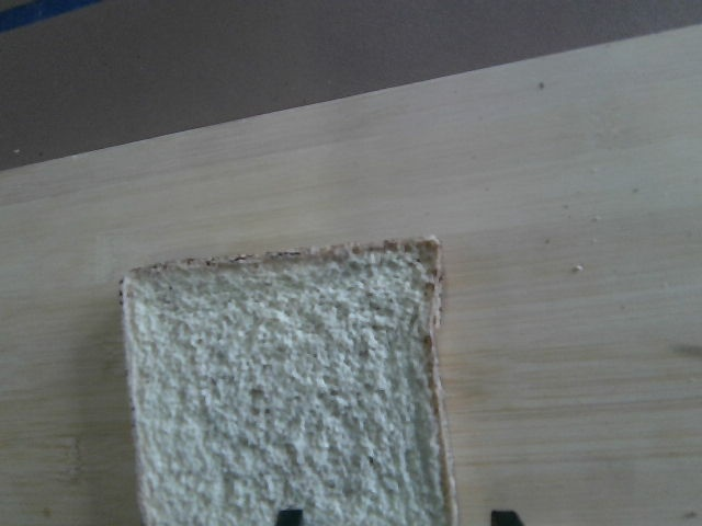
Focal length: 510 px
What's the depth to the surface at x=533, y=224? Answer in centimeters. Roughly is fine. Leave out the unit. 17
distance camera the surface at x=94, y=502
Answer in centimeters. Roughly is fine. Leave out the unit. 20
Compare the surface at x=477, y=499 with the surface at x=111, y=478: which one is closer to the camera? surface at x=477, y=499
